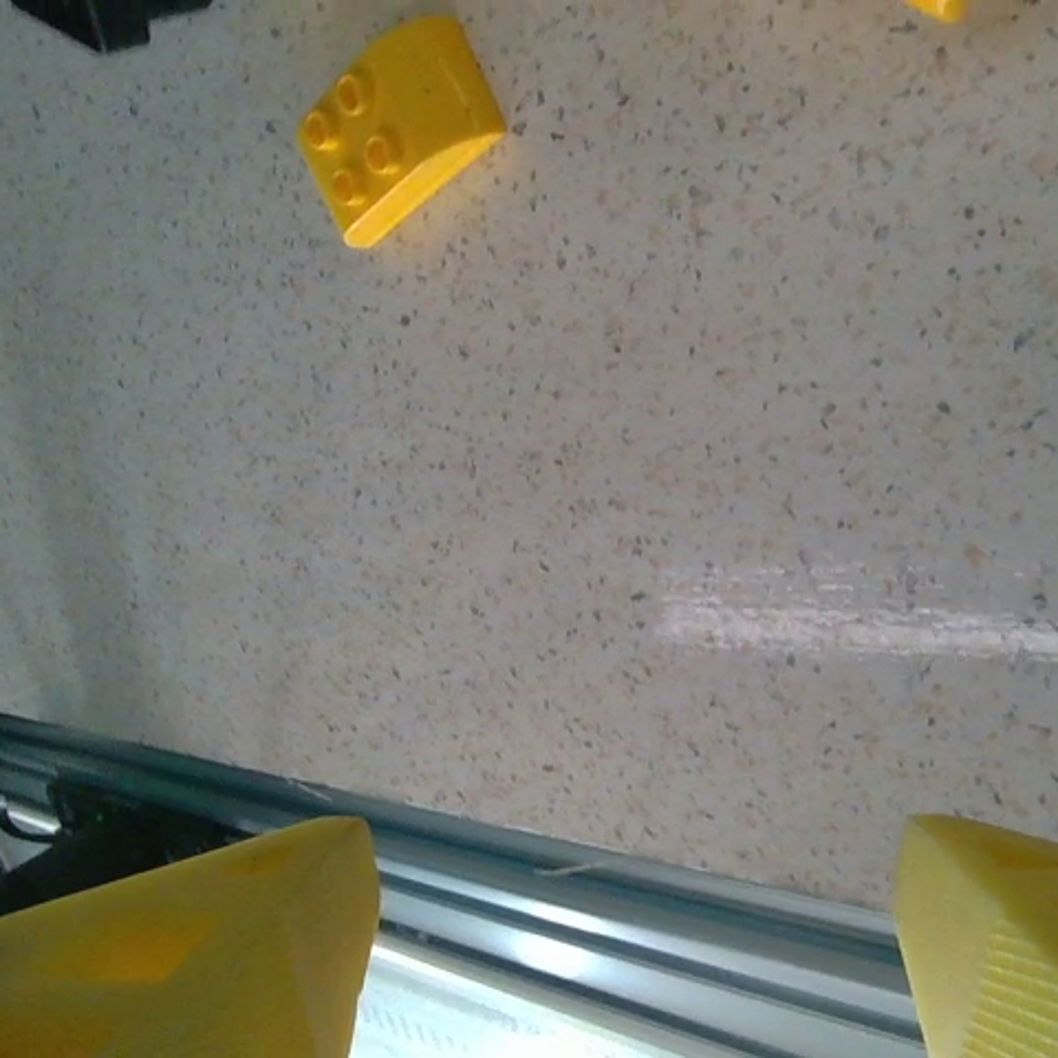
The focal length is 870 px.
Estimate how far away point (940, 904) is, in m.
0.082
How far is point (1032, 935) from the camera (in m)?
0.064
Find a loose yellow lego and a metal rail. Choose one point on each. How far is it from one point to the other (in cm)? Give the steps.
Loose yellow lego: at (400, 124), depth ≈ 21.6 cm
Metal rail: at (576, 893), depth ≈ 32.5 cm
Offset in the image plane ≈ 24.2 cm
Depth offset = 32.5 - 21.6 = 10.9 cm
Total distance = √(offset in the image plane² + depth offset²) = √(24.2² + 10.9²) = 26.5 cm
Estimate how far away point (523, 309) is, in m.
0.240
